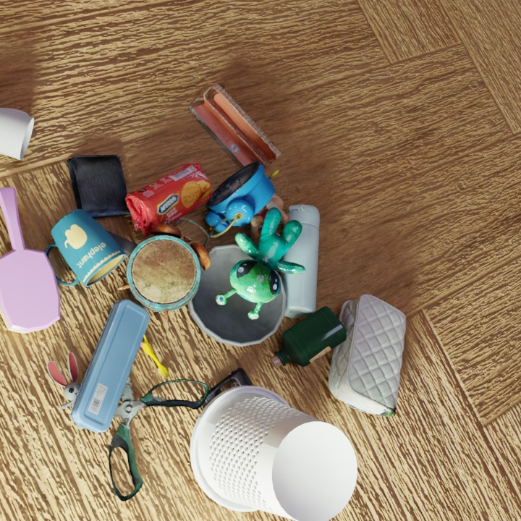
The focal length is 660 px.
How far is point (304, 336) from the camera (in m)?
1.105
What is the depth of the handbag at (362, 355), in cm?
118.4
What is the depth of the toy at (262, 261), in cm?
110.6
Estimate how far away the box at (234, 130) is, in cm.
123.6
